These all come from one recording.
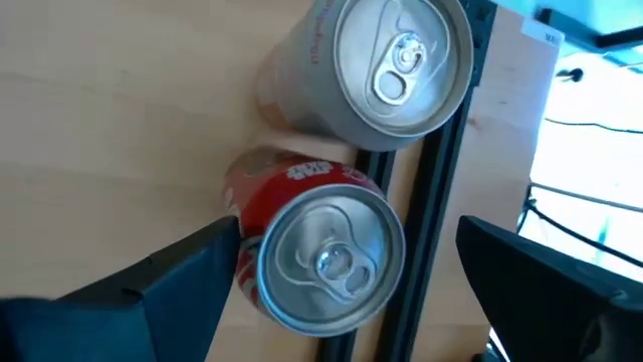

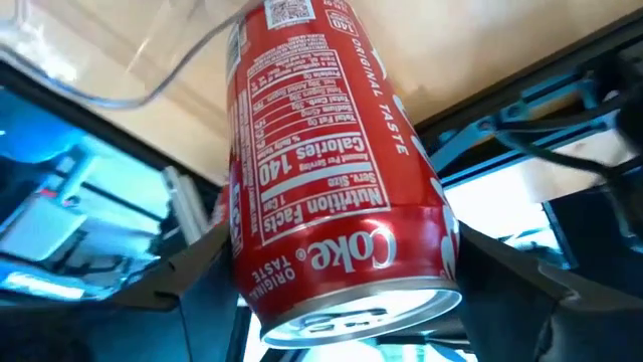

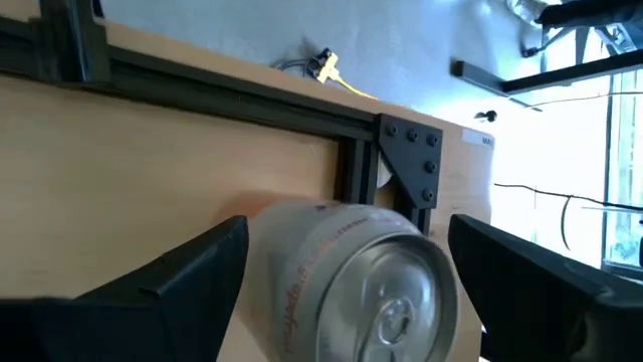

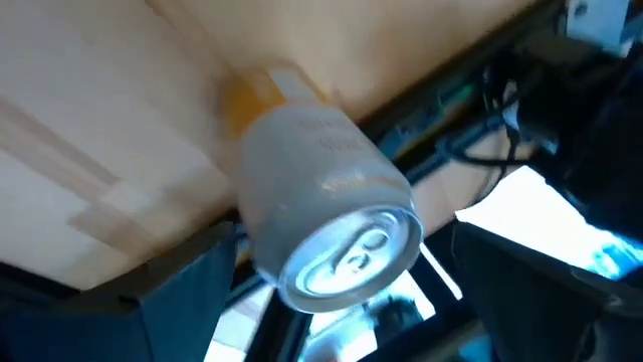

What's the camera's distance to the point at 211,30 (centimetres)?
17.3 cm

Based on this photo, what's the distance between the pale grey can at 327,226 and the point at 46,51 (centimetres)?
16.1 cm

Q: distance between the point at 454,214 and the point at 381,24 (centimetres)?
22.1 cm

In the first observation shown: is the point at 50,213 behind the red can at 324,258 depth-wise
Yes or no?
Yes

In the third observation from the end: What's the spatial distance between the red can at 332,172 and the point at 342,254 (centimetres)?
1.9 cm

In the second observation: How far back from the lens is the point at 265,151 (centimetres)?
8.7 cm

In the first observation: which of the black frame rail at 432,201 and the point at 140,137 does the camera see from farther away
The black frame rail at 432,201

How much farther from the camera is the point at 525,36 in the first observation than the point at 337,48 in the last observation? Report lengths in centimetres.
8.4 cm

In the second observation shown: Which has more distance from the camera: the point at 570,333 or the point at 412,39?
The point at 412,39

